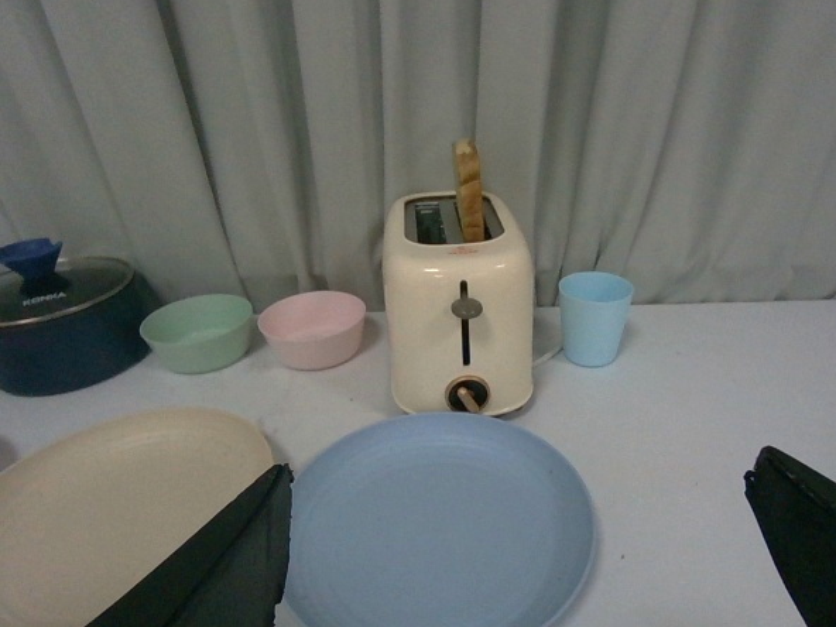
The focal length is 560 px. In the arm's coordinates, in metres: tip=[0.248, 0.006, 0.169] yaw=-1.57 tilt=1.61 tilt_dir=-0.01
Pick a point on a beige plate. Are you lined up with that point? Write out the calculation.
Beige plate: at (120, 513)
Going straight down, the gripper lands: below the image
Error right in the image: about -0.271 m
Error up in the image: about 0.241 m
Image right, in the arm's axes = (cos(yaw), sin(yaw)) = (cos(-1.57), sin(-1.57)) = (0.001, -1.000)
Image up, in the arm's axes = (-sin(yaw), cos(yaw)) = (1.000, 0.001)
Move = error right * image right + error up * image up = -0.271 * (0.001, -1.000) + 0.241 * (1.000, 0.001) = (0.241, 0.271) m
Goal = tip + move = (0.248, 0.006) + (0.241, 0.271) = (0.489, 0.277) m
Length of the move = sqrt(0.241^2 + 0.271^2) = 0.363 m
Lined up (within 0.02 m)? 0.363 >= 0.02, so no
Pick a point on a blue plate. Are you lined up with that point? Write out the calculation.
Blue plate: at (438, 538)
Going straight down, the gripper lands: below the image
Error right in the image: about -0.026 m
Error up in the image: about 0.213 m
Image right, in the arm's axes = (cos(yaw), sin(yaw)) = (cos(-1.57), sin(-1.57)) = (0.001, -1.000)
Image up, in the arm's axes = (-sin(yaw), cos(yaw)) = (1.000, 0.001)
Move = error right * image right + error up * image up = -0.026 * (0.001, -1.000) + 0.213 * (1.000, 0.001) = (0.213, 0.026) m
Goal = tip + move = (0.248, 0.006) + (0.213, 0.026) = (0.461, 0.032) m
Length of the move = sqrt(0.213^2 + 0.026^2) = 0.215 m
Lined up (within 0.02 m)? 0.215 >= 0.02, so no
